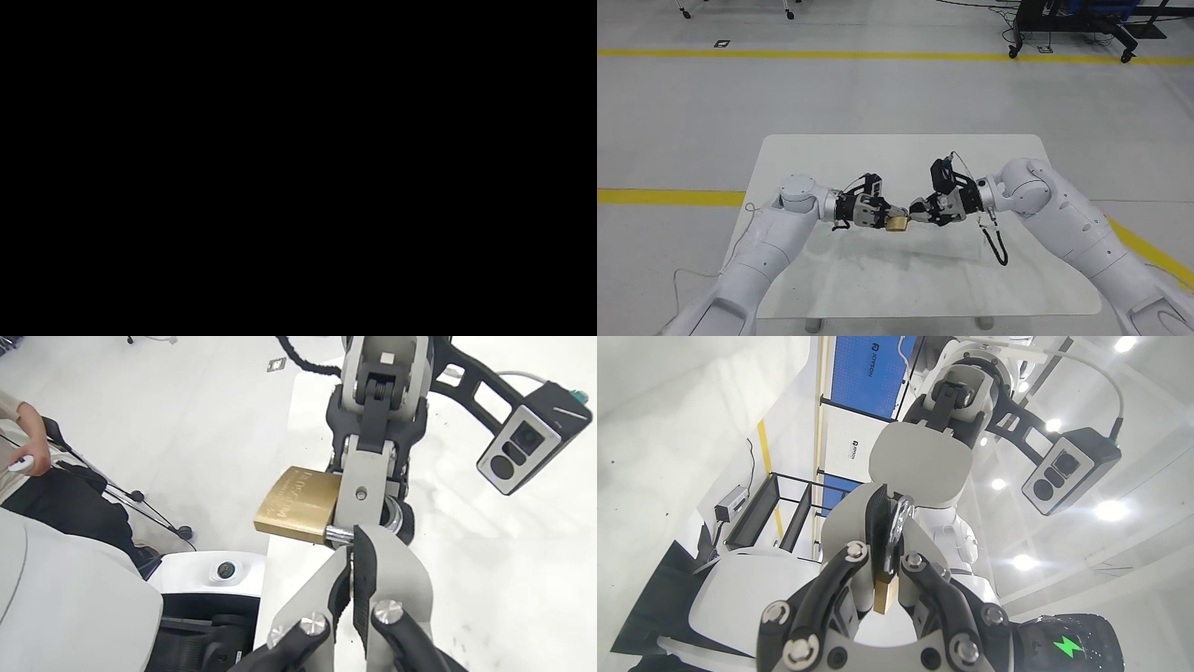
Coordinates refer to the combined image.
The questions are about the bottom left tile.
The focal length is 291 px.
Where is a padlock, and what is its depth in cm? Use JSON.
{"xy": [294, 508], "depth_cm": 14.2}
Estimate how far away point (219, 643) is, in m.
0.776
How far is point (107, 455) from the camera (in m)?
1.956
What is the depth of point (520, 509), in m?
0.311
